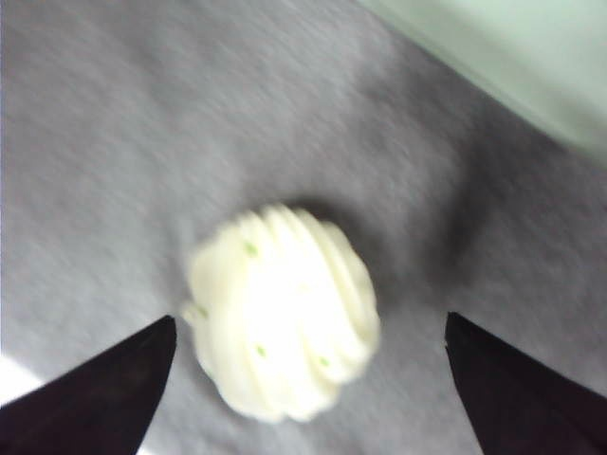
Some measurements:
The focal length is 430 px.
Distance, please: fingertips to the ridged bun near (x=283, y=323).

roughly 15mm

